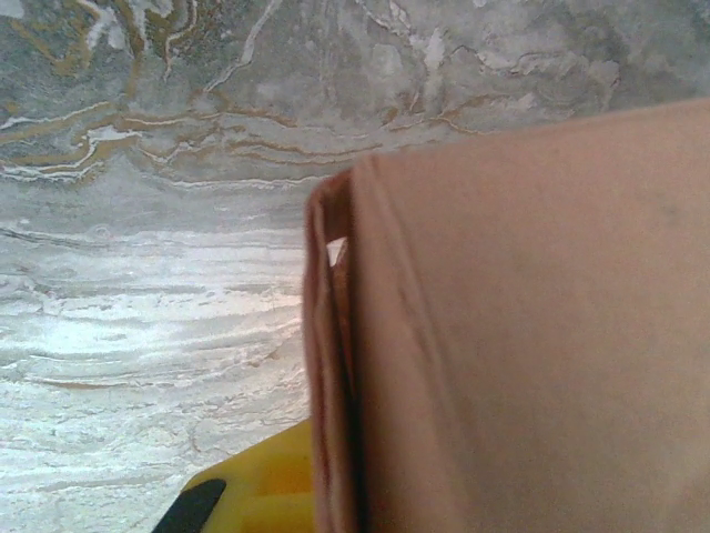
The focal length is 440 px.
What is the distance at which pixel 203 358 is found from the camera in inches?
5.99

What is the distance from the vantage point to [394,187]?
130 millimetres

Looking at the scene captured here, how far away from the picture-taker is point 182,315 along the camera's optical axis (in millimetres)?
139

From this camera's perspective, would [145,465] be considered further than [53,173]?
Yes

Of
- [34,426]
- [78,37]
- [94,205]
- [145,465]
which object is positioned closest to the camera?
[78,37]

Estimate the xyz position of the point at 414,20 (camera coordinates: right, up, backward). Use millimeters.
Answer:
(14, 63, -110)

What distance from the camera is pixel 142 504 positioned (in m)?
0.189

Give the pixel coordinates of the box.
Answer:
[533, 333]

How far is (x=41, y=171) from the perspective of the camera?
0.340 feet

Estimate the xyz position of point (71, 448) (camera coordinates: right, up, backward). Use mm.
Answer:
(-106, -66, -157)

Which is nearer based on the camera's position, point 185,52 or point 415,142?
point 185,52

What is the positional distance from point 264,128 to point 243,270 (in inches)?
1.78

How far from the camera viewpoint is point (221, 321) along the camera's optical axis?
0.145m

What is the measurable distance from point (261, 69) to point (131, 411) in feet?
0.415

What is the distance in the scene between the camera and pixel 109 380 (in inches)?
5.71

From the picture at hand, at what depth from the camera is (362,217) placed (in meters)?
0.127

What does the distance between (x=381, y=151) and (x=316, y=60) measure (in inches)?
1.24
